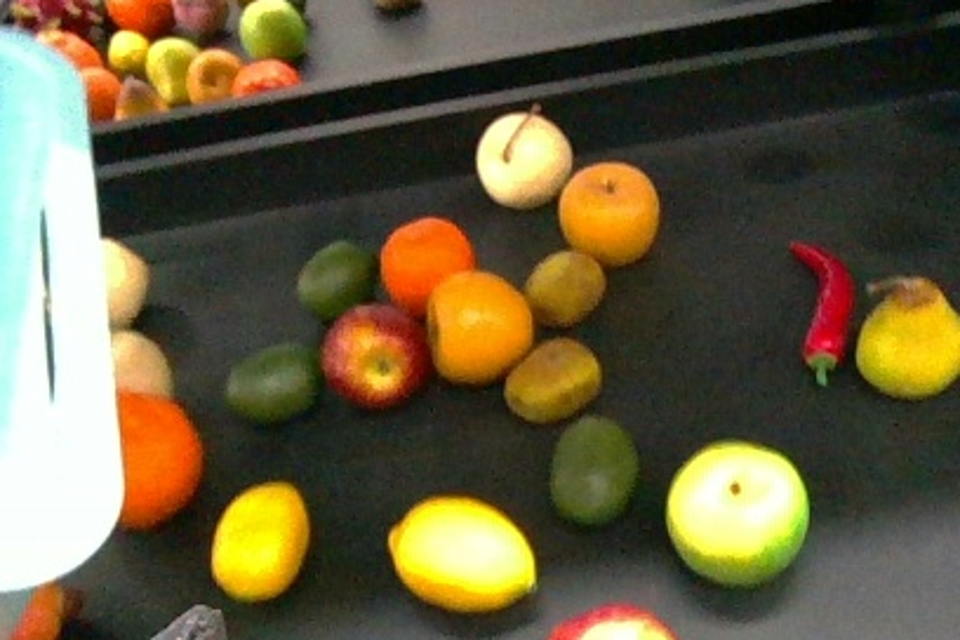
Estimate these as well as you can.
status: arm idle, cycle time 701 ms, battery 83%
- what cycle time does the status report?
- The cycle time is 701 ms.
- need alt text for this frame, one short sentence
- Assorted fruit and a red chili pepper scattered on a dark surface.
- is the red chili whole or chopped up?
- whole
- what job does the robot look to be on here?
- probably picking or sorting fruit
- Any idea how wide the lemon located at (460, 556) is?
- 7.9 centimetres
